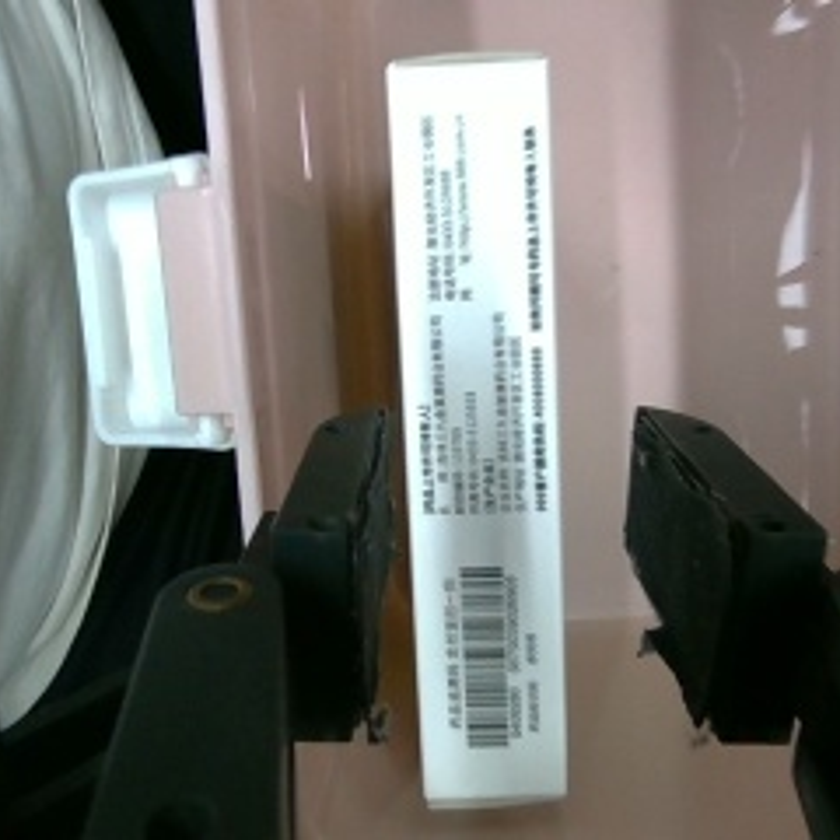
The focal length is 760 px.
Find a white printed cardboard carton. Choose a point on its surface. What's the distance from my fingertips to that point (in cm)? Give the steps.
Where the fingertips would meet: pixel (503, 463), depth ≈ 11.2 cm
White printed cardboard carton: pixel (474, 351), depth ≈ 13.5 cm
Ahead = object depth - fingertip depth = 13.5 - 11.2 = 2.3 cm
Right of the fingertips ≈ -0.3 cm
Down from the fingertips ≈ -1.8 cm
Distance = √(ahead² + right² + down²) = √(2.3² + (-0.3)² + (-1.8)²) = 2.9 cm
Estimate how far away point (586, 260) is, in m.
0.23
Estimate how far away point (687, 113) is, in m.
0.22
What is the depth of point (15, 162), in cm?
23.4
